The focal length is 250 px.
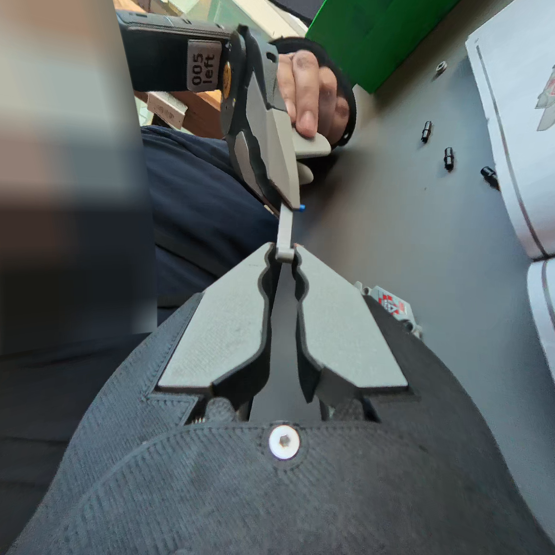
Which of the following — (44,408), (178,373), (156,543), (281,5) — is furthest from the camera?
(281,5)

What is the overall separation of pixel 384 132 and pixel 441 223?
0.481 feet

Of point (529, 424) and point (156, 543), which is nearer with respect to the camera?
point (156, 543)

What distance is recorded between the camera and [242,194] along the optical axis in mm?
379

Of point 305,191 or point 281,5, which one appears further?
point 281,5

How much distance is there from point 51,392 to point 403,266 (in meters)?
0.341

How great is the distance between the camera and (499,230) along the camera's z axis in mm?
123

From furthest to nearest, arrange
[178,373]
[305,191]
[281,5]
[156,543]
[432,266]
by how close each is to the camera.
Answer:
[281,5] > [305,191] > [432,266] > [178,373] > [156,543]

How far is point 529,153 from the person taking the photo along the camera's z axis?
109 mm

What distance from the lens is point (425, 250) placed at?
0.510ft

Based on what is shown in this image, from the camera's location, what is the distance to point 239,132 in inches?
8.10

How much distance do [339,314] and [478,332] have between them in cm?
7.9

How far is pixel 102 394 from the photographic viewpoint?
6.4 cm

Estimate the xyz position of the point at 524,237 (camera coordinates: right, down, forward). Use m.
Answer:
(0.105, -0.017, 0.102)

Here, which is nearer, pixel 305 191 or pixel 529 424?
pixel 529 424

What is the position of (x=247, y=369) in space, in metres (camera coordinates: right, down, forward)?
(-0.008, 0.025, 0.069)

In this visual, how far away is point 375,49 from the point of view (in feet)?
0.842

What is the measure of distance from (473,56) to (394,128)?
7.2 cm

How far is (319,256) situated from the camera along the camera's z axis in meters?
0.260

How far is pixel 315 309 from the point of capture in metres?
0.088

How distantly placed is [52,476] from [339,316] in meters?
0.329

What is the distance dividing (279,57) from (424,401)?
248mm

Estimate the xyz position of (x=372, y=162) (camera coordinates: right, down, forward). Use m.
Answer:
(0.096, -0.115, 0.243)
